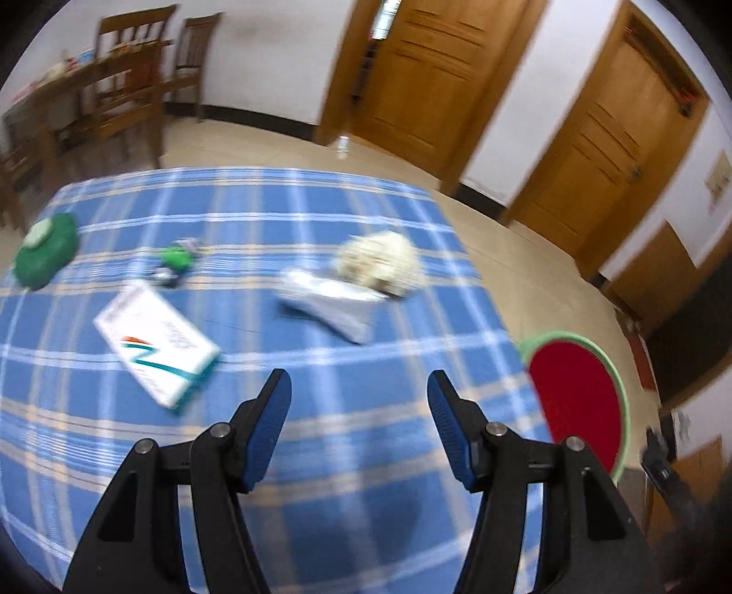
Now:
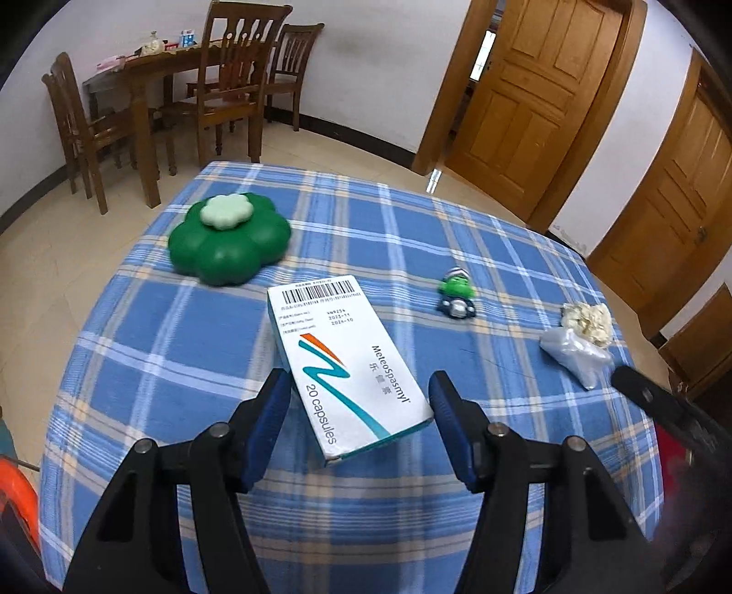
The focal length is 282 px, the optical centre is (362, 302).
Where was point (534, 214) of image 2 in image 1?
[447, 169]
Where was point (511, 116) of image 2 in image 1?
[416, 76]
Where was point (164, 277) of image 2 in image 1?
[17, 291]
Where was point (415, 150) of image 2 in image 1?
[317, 122]
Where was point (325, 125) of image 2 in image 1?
[229, 112]
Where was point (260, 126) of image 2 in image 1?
[158, 126]
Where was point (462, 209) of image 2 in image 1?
[255, 170]
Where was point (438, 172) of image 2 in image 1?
[346, 140]
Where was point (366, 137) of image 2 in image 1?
[268, 117]
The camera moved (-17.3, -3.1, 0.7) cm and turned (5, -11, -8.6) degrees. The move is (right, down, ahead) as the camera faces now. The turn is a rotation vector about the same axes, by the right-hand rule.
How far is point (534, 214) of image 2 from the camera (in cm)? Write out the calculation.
Same point in image 1: (447, 169)
Lens distortion: too large to triangulate
Depth by eye: about 159.2 cm
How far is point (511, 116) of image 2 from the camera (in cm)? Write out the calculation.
Same point in image 1: (416, 76)
Lens distortion: too large to triangulate
Depth by eye: about 140.0 cm
